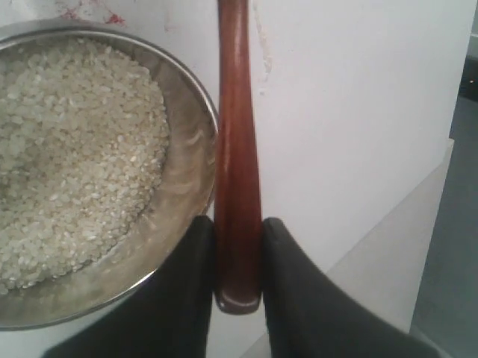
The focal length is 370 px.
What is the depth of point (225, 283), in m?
0.082
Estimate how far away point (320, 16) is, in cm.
29.8
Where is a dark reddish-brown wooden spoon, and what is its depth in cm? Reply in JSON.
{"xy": [237, 218], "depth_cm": 11.1}
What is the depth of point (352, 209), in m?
0.481
